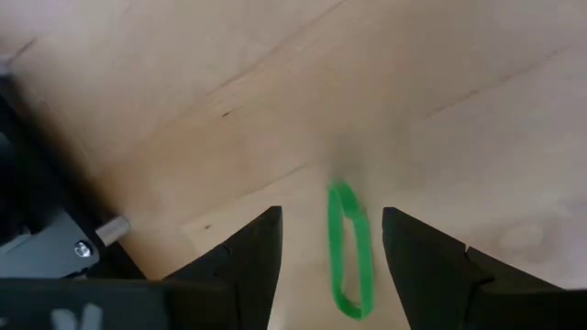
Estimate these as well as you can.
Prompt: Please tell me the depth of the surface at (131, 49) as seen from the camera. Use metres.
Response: That's 0.126 m.

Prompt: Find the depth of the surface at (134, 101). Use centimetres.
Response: Estimated at 13.7 cm.

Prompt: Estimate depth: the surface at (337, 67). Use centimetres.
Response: 10.4 cm or so.

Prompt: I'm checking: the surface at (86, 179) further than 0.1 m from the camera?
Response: Yes

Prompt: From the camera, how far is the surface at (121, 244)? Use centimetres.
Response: It's about 18.5 cm away.

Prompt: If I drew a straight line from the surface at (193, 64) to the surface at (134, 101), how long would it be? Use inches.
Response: My estimate is 1.5 in.

